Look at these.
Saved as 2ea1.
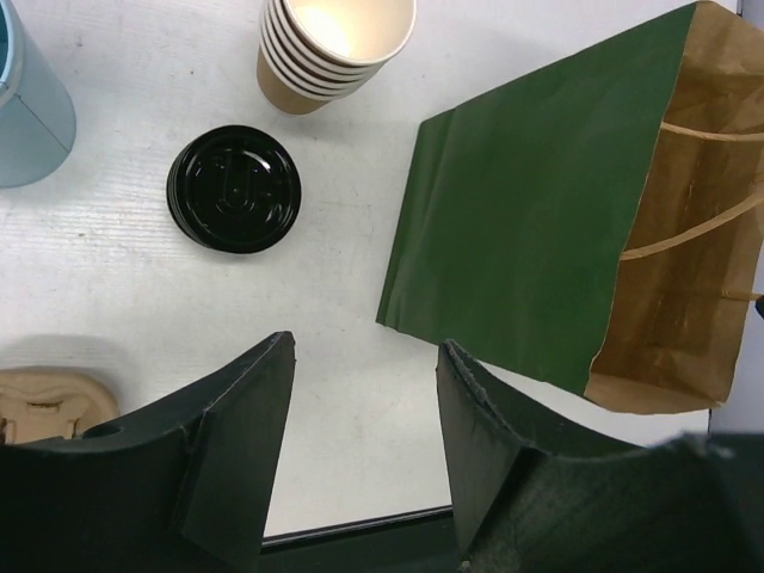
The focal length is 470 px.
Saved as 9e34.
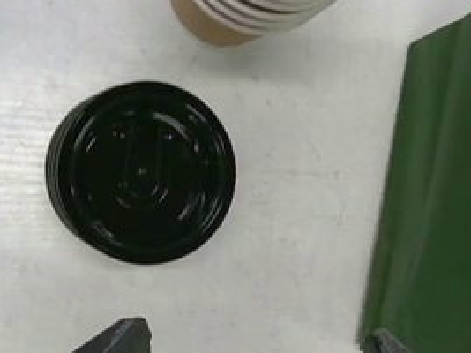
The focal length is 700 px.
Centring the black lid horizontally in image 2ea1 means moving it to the right.
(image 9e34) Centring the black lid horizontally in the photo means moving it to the right.
